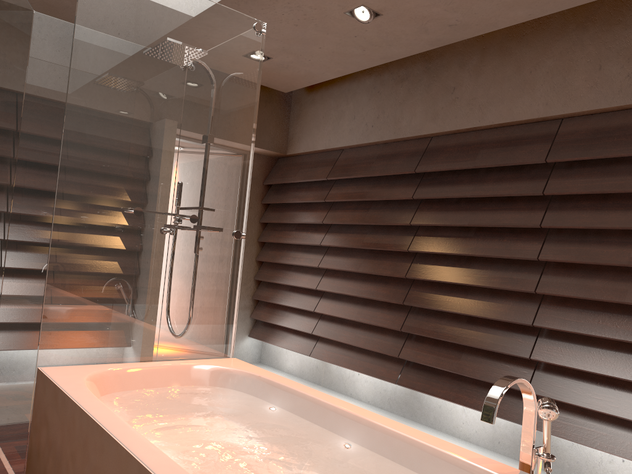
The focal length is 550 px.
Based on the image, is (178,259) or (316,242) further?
(316,242)

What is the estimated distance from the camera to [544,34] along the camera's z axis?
3324 mm

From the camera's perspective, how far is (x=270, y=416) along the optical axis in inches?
81.7

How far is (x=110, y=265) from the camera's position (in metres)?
2.34

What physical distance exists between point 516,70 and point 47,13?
123 inches

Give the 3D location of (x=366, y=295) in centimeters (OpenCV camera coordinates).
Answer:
(38, 45, 418)

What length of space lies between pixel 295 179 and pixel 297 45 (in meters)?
1.45

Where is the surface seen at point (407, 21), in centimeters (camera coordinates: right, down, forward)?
(55, -130, 330)

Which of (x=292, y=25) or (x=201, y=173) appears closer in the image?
(x=201, y=173)

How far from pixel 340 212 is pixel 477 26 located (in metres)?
1.84

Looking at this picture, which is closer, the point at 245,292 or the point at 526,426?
the point at 526,426

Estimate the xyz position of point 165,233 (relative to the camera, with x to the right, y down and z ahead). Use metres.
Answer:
(-0.69, -0.02, 2.49)

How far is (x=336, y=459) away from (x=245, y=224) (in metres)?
1.36

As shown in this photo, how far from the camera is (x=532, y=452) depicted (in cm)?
154

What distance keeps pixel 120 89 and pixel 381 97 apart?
2.49 metres

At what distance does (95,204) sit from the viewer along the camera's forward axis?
2290 mm

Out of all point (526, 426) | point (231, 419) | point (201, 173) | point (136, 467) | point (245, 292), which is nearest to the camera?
point (136, 467)

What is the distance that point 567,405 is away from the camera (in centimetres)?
301

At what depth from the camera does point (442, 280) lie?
364 cm

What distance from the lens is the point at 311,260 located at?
15.7ft

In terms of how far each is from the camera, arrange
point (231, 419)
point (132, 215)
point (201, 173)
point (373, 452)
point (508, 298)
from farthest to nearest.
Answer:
point (508, 298)
point (201, 173)
point (132, 215)
point (231, 419)
point (373, 452)

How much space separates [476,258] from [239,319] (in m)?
2.60

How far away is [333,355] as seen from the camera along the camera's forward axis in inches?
175
